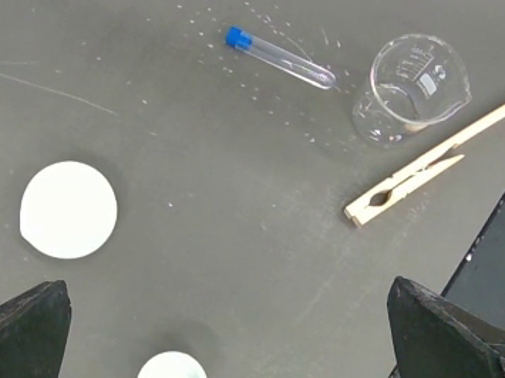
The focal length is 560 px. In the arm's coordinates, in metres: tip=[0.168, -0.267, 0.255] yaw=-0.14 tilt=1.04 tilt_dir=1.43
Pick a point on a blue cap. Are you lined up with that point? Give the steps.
Blue cap: pixel (238, 39)
Spot straight below the gripper: (234, 310)
Gap right in the image ≈ 0.005 m
Gap up in the image ≈ 0.194 m
Image right, in the arm's axes = (cos(yaw), sin(yaw)) = (cos(-0.14), sin(-0.14)) = (0.990, -0.140)
Image up, in the arm's axes = (-sin(yaw), cos(yaw)) = (0.140, 0.990)
Move = gap right × image right + gap up × image up = 0.005 × (0.990, -0.140) + 0.194 × (0.140, 0.990) = (0.032, 0.191) m
Goal = tip + move = (0.168, -0.267) + (0.032, 0.191) = (0.200, -0.076) m
Length of the move = √(0.032² + 0.191²) = 0.194 m
Lined up (within 0.02 m)? 0.194 ≥ 0.02, so no
